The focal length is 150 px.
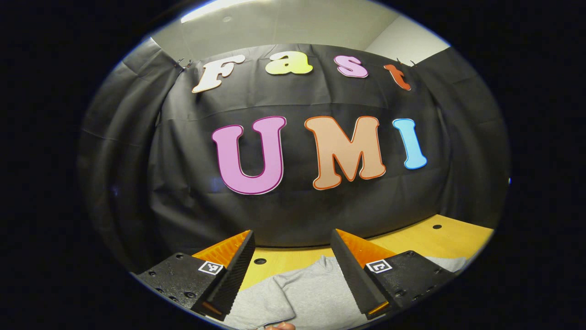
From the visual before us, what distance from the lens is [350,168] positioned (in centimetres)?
54.0

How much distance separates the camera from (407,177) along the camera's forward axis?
51.6 centimetres

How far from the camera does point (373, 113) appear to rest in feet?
1.861

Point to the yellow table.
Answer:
(425, 238)

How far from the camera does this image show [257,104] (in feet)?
1.828

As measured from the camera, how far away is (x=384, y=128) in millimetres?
557

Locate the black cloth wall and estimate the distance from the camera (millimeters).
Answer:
(293,206), 547 millimeters

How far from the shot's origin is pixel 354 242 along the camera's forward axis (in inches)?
4.20

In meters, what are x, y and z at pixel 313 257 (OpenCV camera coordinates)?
(0.078, 0.392, 0.452)

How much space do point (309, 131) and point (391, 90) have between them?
1.974ft

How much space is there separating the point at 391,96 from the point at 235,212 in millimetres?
1023

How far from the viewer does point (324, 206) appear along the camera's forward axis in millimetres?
550

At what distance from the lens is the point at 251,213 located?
54.4cm

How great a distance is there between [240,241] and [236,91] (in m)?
0.690

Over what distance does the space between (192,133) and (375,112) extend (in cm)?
84.6

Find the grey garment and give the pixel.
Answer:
(315, 293)

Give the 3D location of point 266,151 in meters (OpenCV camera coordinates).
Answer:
(-0.097, -0.062, 0.537)
